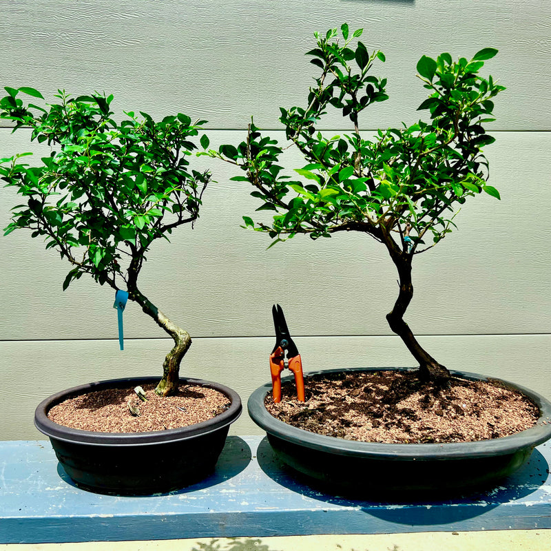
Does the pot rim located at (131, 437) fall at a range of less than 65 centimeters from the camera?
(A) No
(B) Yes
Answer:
A
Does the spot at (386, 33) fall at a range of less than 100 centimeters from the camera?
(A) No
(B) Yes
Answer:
A
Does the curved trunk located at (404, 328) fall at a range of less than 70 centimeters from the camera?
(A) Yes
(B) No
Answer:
B
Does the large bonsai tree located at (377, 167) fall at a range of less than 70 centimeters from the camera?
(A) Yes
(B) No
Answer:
B
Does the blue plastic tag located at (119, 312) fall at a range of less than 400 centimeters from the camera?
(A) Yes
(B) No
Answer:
A
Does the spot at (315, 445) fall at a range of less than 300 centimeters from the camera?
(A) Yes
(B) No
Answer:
A
